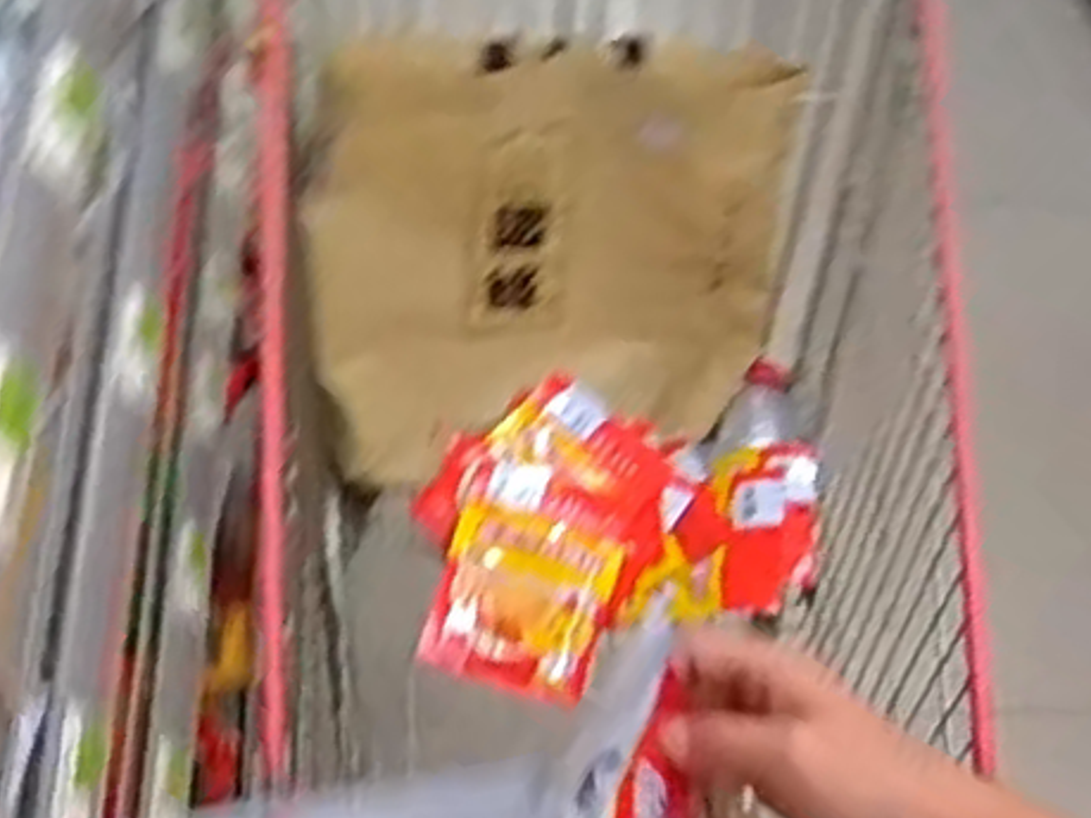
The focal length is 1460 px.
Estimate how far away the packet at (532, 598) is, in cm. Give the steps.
Edge pixels: (436, 585), (609, 629)
True size ≈ 13.8 cm
Size in the image = √((609 - 436)² + (629 - 585)²) = 179 px
Distance from the camera = focal length × true size / size in the image = 1460 × 13.8 / 179 = 112.6 cm
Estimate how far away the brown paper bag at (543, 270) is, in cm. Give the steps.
Edge pixels: (302, 263), (780, 263)
True size ≈ 37.6 cm
Size in the image = 780 - 302 = 478 px
Distance from the camera = focal length × true size / size in the image = 1460 × 37.6 / 478 = 114.8 cm
